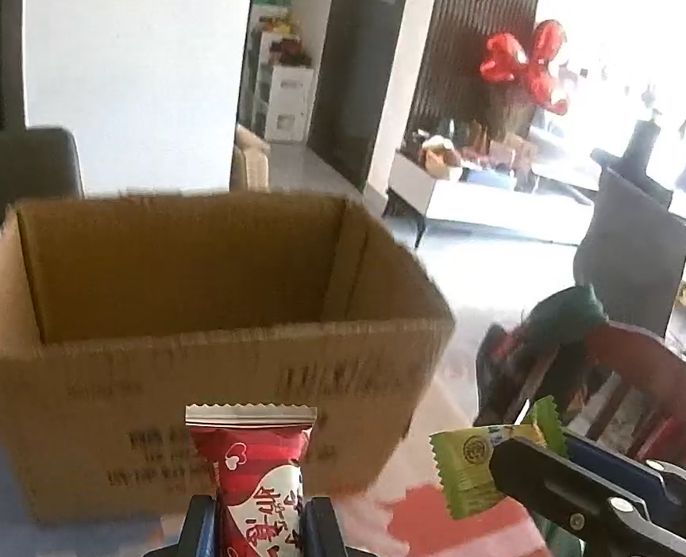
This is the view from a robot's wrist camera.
Input: How far off is the red candy packet at column 255, row 508 from whoever took this picture, in millimeters?
Output: 101 millimeters
Input: How far off is the spot at pixel column 496, row 528 from whoever took this picture, in millimeters?
Output: 312 millimeters
Input: How far off is the open cardboard box at column 203, row 357 from whoever took this picture, in millimeters?
Output: 194 millimeters
Input: How far off is the spot at pixel column 78, row 63 from whoever took this picture, in millimeters?
Output: 1069 millimeters
Input: How far off is the spot at pixel column 32, row 427 from whoever took this picture, in millimeters?
Output: 180 millimeters
Input: How far off is the spot at pixel column 235, row 257 from whoever took this picture, in millimeters?
Output: 340 millimeters
